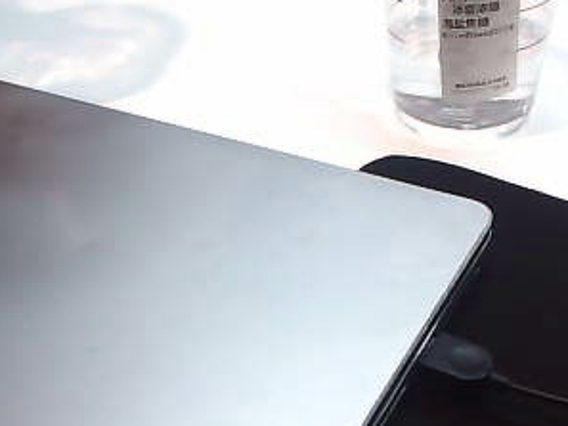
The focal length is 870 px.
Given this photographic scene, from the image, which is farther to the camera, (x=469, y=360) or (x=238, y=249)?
(x=238, y=249)

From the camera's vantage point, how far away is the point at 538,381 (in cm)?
25.2

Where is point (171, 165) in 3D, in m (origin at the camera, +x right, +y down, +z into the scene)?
(-0.042, -0.018, 0.332)

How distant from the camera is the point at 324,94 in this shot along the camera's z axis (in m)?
0.417

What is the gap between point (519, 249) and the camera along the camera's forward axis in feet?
0.991

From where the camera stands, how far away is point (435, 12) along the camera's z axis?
0.337 meters

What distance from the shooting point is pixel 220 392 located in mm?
238

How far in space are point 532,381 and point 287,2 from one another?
1.026ft

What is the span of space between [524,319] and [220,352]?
0.098 meters

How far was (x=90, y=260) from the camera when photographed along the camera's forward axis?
0.289 metres

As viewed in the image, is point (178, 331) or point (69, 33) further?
point (69, 33)

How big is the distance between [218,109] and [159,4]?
0.430 feet

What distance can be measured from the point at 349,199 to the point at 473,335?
6.7cm

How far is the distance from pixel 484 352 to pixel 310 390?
5.4 cm

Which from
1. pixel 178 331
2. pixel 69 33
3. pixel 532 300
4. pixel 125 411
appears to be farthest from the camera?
pixel 69 33

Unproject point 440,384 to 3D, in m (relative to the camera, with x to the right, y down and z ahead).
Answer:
(0.046, 0.050, 0.249)

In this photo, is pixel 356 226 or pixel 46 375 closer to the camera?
pixel 46 375

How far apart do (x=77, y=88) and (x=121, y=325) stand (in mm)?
203

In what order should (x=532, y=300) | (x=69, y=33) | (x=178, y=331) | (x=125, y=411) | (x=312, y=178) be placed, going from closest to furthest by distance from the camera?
(x=125, y=411), (x=178, y=331), (x=532, y=300), (x=312, y=178), (x=69, y=33)

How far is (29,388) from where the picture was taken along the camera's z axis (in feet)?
0.804

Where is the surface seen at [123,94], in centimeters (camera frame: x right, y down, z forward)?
(-7.7, -5.7, 42.8)

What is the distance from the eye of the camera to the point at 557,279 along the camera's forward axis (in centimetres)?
28.8

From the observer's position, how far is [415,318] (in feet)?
0.837
